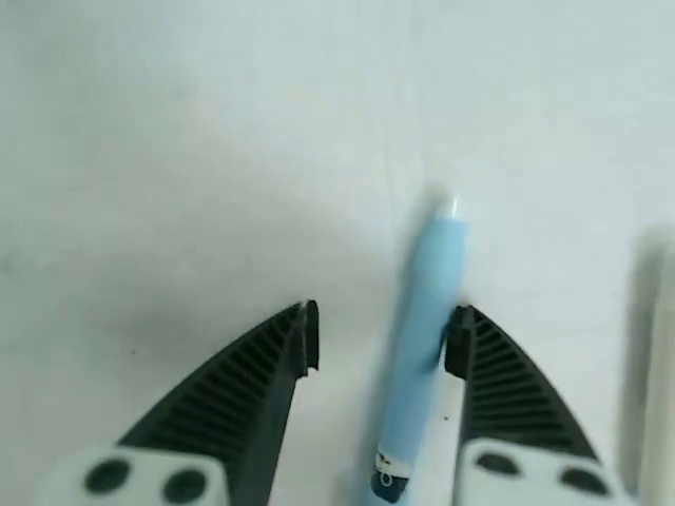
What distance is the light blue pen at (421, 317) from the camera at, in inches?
5.0 in.
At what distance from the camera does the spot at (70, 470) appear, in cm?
7.5 cm.
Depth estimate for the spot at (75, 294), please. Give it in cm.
13.2 cm.
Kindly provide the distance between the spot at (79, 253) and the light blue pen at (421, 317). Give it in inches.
3.6 in.
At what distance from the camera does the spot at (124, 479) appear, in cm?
7.4 cm.
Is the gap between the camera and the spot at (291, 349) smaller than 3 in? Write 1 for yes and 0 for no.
0
